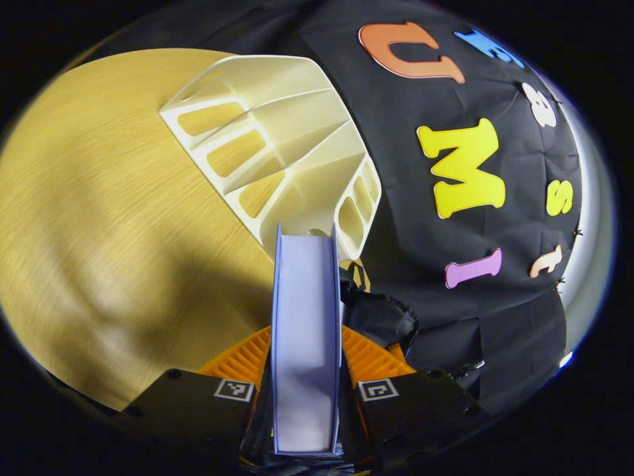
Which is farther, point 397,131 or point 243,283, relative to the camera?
point 397,131

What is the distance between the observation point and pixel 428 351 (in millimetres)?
777

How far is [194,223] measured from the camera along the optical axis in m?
0.237

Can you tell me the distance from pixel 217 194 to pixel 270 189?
0.120 metres

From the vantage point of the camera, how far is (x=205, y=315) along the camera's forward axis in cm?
22.1

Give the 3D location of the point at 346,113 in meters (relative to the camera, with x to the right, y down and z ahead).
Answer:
(0.055, -0.252, 0.310)

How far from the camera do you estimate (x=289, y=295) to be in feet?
0.375

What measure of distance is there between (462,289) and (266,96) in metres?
0.960

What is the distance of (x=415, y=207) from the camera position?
0.638 m

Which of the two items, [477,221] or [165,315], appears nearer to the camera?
[165,315]

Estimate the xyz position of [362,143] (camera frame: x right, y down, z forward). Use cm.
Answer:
(8.8, -20.2, 35.3)

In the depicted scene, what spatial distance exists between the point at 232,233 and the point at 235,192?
0.073 meters

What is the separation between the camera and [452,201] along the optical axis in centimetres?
58.7

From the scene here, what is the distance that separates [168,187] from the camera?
208 mm

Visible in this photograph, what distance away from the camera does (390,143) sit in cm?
52.0

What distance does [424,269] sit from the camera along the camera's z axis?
0.748 m

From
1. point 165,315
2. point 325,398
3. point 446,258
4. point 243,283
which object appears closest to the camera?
point 325,398

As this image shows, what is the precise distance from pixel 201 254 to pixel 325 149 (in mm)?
306

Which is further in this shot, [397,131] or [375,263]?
[375,263]

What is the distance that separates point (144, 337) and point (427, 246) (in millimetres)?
823

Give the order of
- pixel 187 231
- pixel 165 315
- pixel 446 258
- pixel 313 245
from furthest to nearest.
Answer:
pixel 446 258
pixel 187 231
pixel 165 315
pixel 313 245

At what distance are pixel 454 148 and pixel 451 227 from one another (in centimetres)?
31.6

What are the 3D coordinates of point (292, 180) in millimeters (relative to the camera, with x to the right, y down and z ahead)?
(-50, -138, 421)
